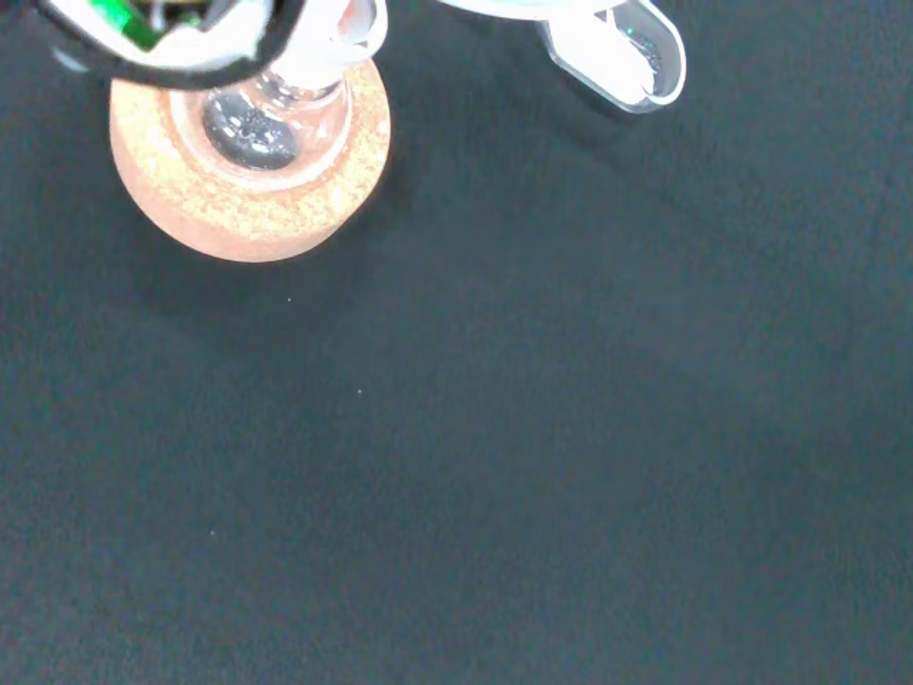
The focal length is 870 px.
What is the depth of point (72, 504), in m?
0.244
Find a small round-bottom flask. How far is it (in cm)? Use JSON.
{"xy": [248, 170], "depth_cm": 24.9}
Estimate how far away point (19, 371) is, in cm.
24.3
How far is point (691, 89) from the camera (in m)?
0.349
